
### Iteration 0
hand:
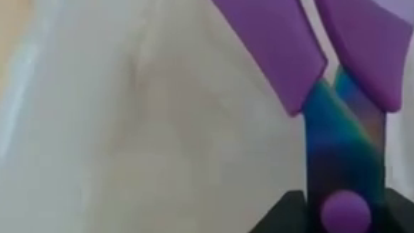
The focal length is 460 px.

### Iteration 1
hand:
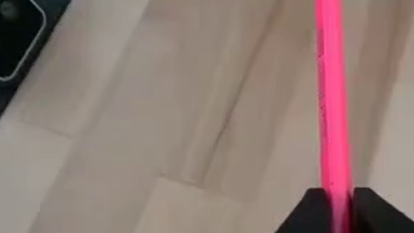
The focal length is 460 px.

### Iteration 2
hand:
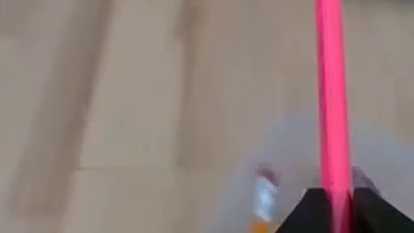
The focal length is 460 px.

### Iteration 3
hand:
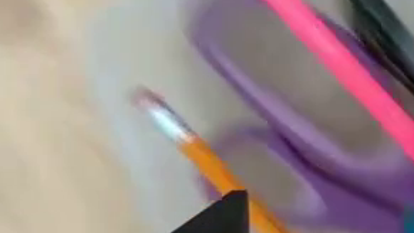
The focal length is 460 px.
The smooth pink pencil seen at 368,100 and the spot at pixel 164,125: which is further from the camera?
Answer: spot at pixel 164,125
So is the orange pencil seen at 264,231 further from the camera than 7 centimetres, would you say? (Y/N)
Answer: Y.
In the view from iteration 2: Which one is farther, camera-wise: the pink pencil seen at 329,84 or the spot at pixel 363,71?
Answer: spot at pixel 363,71
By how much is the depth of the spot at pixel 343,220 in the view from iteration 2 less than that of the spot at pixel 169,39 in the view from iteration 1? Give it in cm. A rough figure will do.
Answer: 16
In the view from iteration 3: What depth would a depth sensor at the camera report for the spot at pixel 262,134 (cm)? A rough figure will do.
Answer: 16
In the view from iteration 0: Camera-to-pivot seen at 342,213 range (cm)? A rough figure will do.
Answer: 8
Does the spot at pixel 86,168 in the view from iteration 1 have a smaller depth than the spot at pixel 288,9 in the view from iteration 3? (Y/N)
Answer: N.
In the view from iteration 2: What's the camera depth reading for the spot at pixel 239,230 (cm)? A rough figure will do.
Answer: 19
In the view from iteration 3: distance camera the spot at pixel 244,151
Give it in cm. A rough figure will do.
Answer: 17
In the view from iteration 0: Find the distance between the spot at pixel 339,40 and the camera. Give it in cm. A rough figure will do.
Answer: 8
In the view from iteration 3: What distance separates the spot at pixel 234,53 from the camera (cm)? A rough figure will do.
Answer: 17
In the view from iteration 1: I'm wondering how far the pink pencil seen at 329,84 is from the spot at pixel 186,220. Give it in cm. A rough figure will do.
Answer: 12
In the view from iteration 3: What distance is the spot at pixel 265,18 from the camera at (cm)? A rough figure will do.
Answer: 16
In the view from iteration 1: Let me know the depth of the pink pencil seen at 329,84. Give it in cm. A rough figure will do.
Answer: 11
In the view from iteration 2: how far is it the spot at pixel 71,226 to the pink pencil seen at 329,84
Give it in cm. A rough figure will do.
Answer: 14
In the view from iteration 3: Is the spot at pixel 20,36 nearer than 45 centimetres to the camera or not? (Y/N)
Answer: Y.
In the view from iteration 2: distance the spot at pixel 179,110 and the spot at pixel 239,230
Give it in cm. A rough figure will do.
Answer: 7
